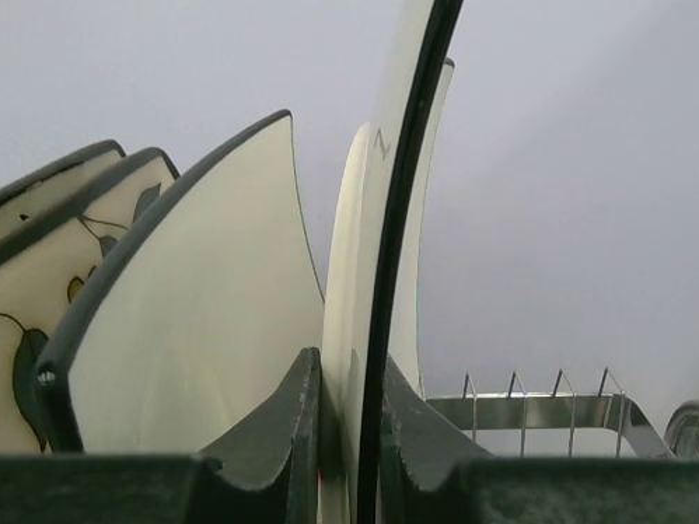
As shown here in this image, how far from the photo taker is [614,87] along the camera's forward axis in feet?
1.342

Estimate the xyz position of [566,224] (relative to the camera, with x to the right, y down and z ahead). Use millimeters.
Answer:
(177, -30, 443)

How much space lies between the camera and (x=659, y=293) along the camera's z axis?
19.42 inches

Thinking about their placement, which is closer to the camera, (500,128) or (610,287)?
(500,128)

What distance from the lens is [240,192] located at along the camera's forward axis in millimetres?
215

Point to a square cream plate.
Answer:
[346,276]

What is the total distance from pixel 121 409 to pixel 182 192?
0.074 metres

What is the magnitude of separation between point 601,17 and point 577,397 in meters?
0.264

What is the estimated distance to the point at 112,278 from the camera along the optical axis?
114 mm

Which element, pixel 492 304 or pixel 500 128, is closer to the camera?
pixel 500 128

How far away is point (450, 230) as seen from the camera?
1.385 ft

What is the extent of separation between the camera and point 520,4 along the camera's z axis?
0.374 meters

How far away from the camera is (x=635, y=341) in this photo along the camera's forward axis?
51.0 cm

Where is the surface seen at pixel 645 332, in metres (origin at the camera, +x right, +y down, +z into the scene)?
(0.282, 0.067, 0.509)

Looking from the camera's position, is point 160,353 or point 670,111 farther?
point 670,111

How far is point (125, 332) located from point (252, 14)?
0.316m

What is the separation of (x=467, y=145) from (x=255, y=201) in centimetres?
21.8

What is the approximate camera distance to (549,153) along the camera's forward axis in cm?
41.7
